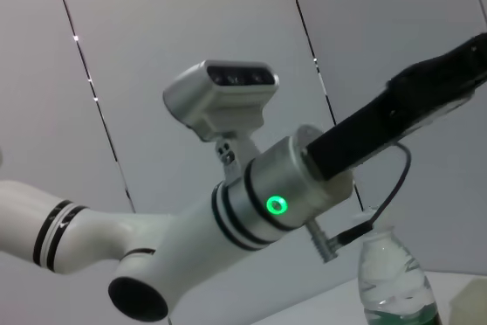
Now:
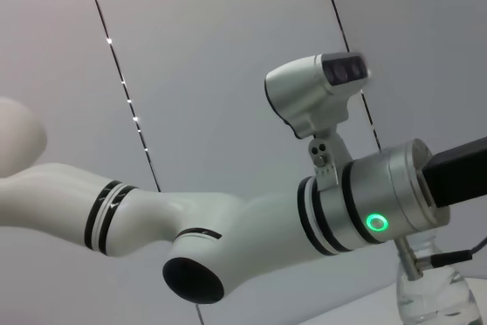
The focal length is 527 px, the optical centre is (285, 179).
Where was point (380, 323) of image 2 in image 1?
[344, 315]
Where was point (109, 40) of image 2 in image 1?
[76, 37]
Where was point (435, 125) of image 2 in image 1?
hidden
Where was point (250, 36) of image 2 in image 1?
[216, 37]
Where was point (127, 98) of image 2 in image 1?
[95, 98]
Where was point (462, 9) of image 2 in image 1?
[419, 15]
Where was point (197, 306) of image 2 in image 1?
hidden
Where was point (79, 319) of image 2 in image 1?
[46, 316]
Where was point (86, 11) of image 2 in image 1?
[52, 9]
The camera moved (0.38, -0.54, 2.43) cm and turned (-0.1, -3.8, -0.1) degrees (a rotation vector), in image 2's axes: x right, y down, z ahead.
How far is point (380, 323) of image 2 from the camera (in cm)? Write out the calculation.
Same point in image 1: (344, 315)
Lens distortion: small
With the camera's turn undone = (344, 315) rotated by (0.1, 3.8, 0.1) degrees = (379, 315)
Parallax in y = 315 - 323 = -8 px, too small to triangulate
Estimated depth ≈ 76.5 cm
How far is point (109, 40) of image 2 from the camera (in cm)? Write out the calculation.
Same point in image 1: (76, 37)
Lens distortion: small
With the camera's turn undone = (76, 37) rotated by (0.1, 3.8, 0.1) degrees = (116, 39)
Parallax in x = 116 - 109 = 7 px, too small to triangulate
Estimated depth ≈ 87.4 cm
